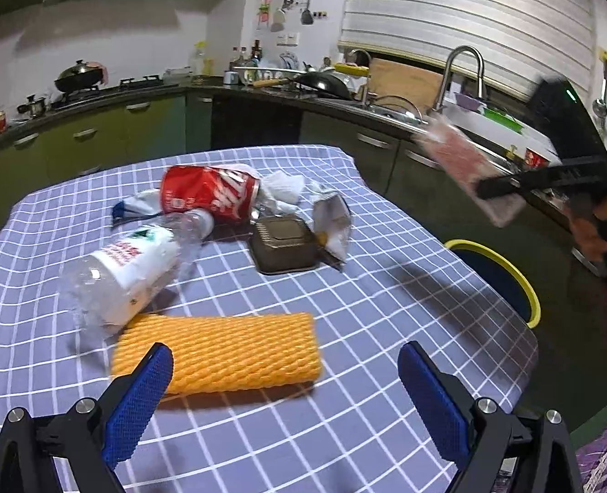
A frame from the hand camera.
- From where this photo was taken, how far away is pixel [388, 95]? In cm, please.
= 118.9
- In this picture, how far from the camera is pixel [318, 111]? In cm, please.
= 96.1
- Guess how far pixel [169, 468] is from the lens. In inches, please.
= 4.6
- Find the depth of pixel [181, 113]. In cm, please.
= 144.2
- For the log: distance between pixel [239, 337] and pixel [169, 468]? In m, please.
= 0.103
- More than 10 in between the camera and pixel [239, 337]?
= no
